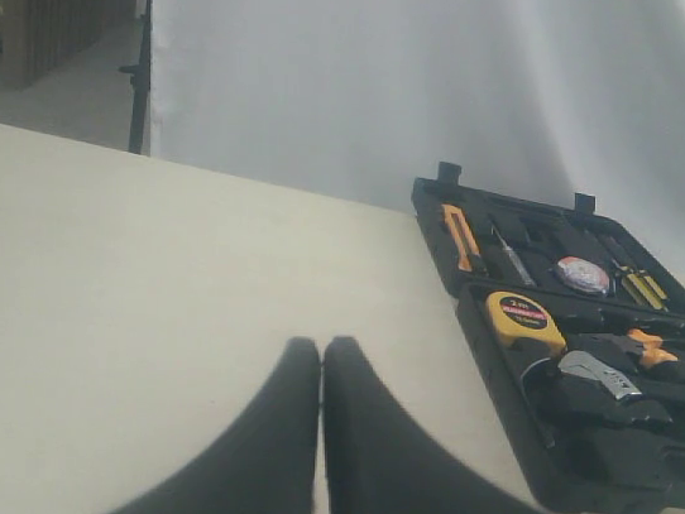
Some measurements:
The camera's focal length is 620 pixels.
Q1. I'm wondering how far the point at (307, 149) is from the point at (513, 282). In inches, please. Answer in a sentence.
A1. As the crow flies, the point at (513, 282) to the point at (307, 149) is 11.4 in.

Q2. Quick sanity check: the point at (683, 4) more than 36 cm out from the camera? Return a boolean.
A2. True

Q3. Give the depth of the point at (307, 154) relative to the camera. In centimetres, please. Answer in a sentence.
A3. The estimated depth of the point at (307, 154) from the camera is 69.4 cm.

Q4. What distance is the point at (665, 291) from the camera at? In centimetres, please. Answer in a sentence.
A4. Looking through the camera, the point at (665, 291) is about 57.2 cm away.

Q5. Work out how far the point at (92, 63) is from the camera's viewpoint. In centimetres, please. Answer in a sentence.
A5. The point at (92, 63) is at a depth of 243.3 cm.

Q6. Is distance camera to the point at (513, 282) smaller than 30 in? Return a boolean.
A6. True

